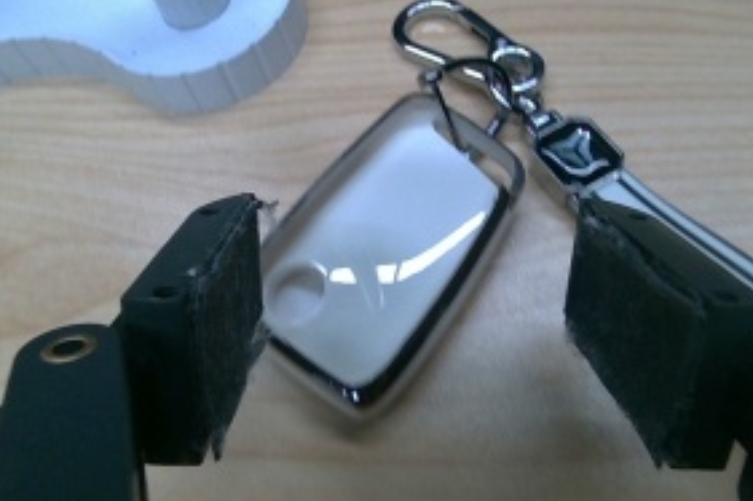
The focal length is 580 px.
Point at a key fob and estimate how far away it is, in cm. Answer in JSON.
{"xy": [392, 253], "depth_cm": 11.9}
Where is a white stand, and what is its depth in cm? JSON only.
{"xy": [204, 46], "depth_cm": 15.5}
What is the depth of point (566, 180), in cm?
12.8
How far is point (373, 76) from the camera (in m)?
0.159
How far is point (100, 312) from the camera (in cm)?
13.8
